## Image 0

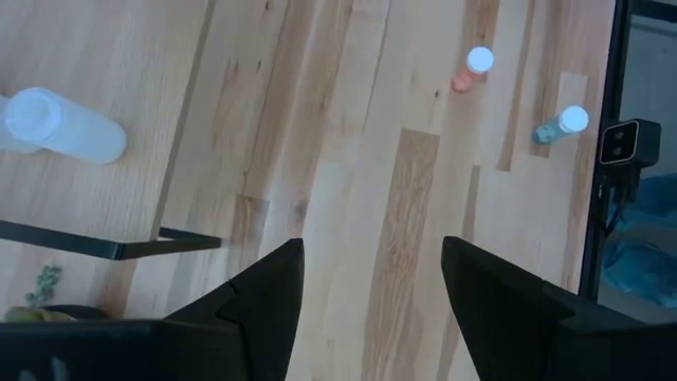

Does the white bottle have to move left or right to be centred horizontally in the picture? right
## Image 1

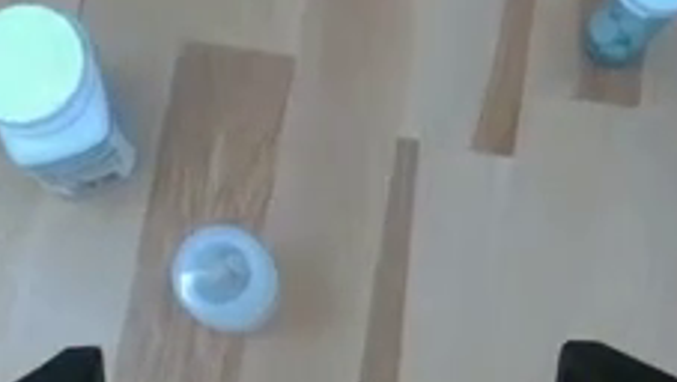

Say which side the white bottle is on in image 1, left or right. left
